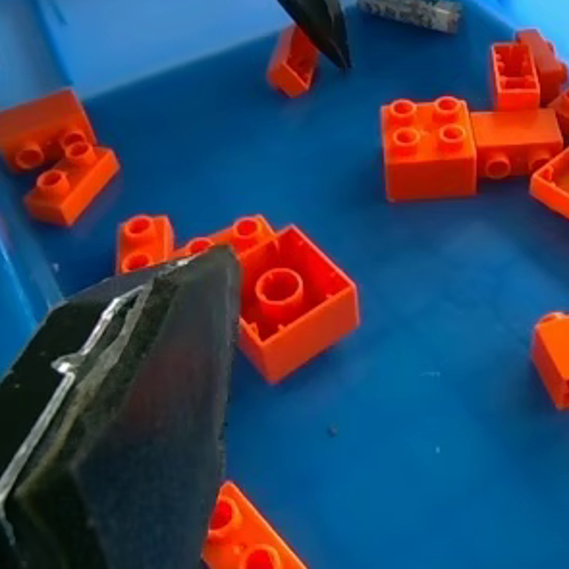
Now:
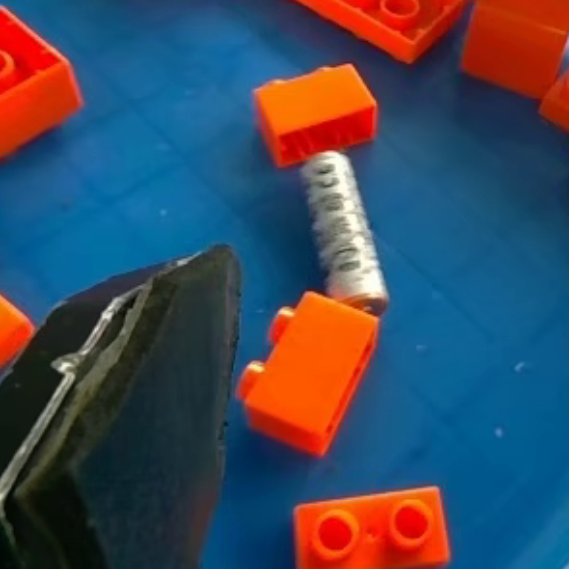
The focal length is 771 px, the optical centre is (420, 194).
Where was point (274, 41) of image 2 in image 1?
[543, 259]
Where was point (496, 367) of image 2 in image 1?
out of view
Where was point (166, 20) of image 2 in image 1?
[435, 233]
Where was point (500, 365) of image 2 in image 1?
out of view
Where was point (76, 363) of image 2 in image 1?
on the gripper
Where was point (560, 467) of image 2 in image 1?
out of view
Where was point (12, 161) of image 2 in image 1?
[292, 381]
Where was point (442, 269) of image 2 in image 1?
out of view
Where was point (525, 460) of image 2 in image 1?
out of view
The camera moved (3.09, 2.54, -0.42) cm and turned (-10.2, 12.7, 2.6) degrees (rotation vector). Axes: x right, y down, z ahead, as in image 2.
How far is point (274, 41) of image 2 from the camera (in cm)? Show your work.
In image 1: (543, 259)
Lens distortion: small
Corrected for the turn = (543, 259) rotated by (10.2, -12.7, -2.6) degrees = (370, 119)
Parallax in x = 370 − 274 = 96 px
Pixels from centre = 370 − 420 = -50 px
Depth = (focal length × move right − pixels from centre × move ahead) / parallax = (771 × 3.09 − (-50) × (-0.42)) / 96 = (2382.39 − 21) / 96 = 2361.39 / 96 = 24.6 cm
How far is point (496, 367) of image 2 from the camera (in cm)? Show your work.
In image 1: out of view, so can't triangulate
Depth by eye ≈ 18.7 cm
